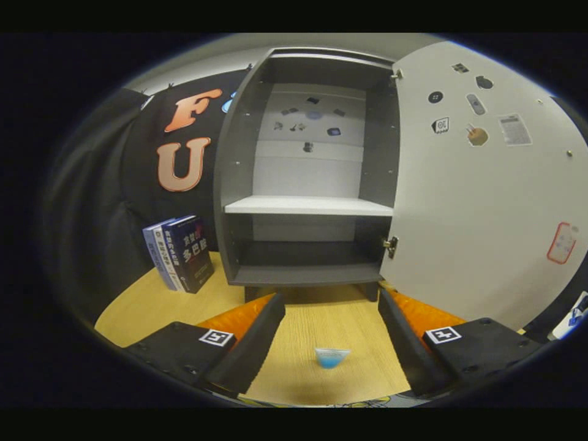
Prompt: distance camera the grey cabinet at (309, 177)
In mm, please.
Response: 661 mm

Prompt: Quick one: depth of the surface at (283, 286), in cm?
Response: 50.4 cm

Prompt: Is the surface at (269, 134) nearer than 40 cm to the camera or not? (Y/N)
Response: N

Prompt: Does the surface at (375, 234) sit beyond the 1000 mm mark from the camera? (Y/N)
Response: N

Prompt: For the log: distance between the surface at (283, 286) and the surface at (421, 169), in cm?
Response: 45.8 cm

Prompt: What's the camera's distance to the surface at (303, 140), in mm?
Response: 639 mm

